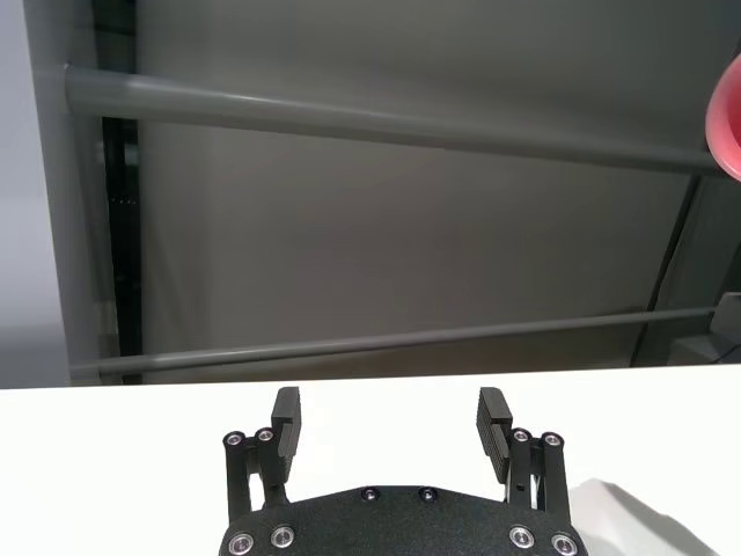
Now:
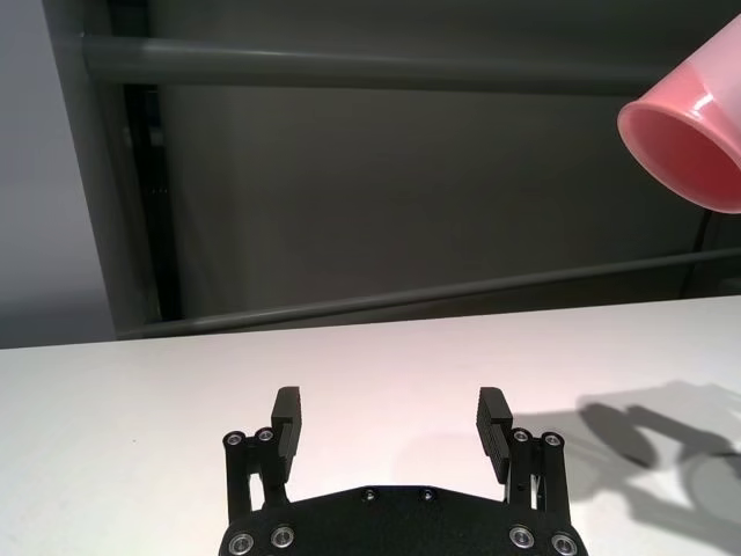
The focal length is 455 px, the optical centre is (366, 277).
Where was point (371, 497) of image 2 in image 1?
on the gripper
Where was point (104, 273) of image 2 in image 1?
[63, 308]
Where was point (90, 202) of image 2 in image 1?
[56, 234]
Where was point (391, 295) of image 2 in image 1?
[359, 341]
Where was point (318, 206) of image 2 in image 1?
[291, 246]
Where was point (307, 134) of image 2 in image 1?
[285, 176]
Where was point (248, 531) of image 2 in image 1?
on the gripper
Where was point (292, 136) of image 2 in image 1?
[270, 176]
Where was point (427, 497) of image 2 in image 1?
on the gripper
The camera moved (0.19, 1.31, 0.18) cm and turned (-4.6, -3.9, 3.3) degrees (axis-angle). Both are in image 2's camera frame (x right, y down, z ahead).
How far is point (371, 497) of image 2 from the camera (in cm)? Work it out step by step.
In image 1: it moves with the camera, so can't triangulate
Estimated depth ≈ 11.1 cm
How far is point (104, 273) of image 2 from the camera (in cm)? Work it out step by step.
In image 1: (63, 308)
Lens distortion: small
Corrected for the turn = (63, 308) rotated by (4.6, 3.9, -3.3) degrees = (108, 287)
Parallax in y = 287 - 273 = 14 px
Pixels from centre = 287 - 277 = 10 px
Depth = (focal length * move down - pixels from centre * move ahead) / parallax = (455 * 1.31 - 10 * 0.18) / 14 = (596.05 - 1.8) / 14 = 594.25 / 14 = 42.4 cm
